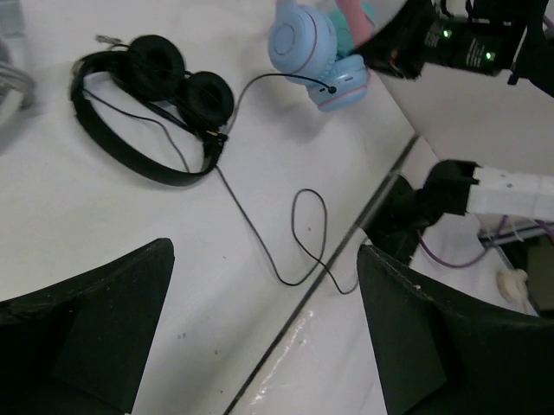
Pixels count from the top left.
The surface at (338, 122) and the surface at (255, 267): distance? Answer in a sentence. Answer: The distance from the surface at (338, 122) to the surface at (255, 267) is 342 millimetres.
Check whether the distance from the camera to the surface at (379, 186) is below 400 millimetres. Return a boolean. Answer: False
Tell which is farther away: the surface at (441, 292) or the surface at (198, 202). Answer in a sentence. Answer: Depth comparison of the surface at (441, 292) and the surface at (198, 202): the farther is the surface at (198, 202).
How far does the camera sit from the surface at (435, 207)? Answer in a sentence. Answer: The distance from the camera to the surface at (435, 207) comes out to 518 millimetres.
